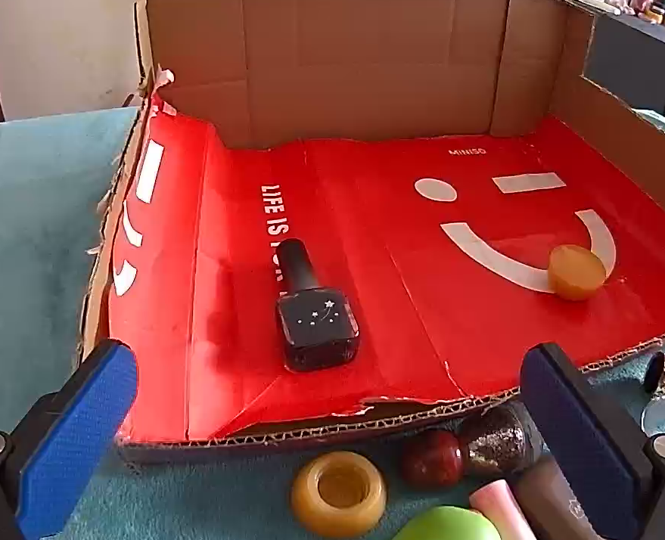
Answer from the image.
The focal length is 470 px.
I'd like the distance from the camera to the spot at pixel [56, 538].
Somewhere near 141 mm.
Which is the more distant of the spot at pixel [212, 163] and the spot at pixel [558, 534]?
The spot at pixel [212, 163] is deeper.
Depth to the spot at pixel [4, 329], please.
214 mm from the camera.
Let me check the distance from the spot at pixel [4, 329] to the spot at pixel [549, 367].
Estimated: 259 mm.
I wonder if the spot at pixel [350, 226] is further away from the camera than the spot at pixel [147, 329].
yes
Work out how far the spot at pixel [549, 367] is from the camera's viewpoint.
The depth is 96 mm.
